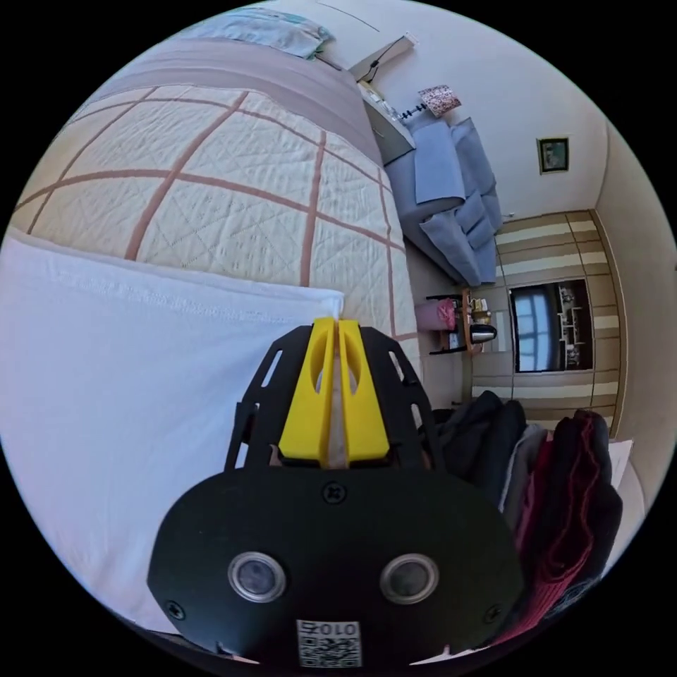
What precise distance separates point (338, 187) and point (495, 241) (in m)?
3.766

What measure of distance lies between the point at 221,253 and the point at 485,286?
11.610ft

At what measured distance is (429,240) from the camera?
1.430 meters

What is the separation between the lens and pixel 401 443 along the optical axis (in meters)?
0.061

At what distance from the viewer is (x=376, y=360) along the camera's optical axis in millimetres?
90

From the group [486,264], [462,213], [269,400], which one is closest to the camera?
[269,400]

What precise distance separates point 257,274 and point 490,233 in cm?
312.8

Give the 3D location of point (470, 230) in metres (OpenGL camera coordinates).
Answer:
(1.620, 1.411, -1.902)

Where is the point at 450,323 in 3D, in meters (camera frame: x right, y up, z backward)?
(0.899, 0.166, -1.448)

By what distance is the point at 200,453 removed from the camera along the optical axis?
13.3 cm

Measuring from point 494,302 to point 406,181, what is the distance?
246.2 centimetres

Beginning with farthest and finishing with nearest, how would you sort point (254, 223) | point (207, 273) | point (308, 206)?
point (308, 206) > point (254, 223) > point (207, 273)

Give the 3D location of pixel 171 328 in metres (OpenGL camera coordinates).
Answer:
(-0.139, 0.013, -0.127)

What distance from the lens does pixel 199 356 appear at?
143 millimetres

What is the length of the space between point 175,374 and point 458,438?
29.2 cm

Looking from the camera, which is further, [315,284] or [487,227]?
[487,227]

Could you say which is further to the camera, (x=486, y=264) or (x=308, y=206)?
(x=486, y=264)

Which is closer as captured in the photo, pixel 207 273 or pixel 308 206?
pixel 207 273

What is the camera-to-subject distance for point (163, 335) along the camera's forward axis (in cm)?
12.3

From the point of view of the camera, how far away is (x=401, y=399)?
0.074m

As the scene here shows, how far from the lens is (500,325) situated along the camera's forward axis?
7.980 ft

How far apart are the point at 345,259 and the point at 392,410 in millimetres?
246

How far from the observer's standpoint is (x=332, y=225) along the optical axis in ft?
0.842
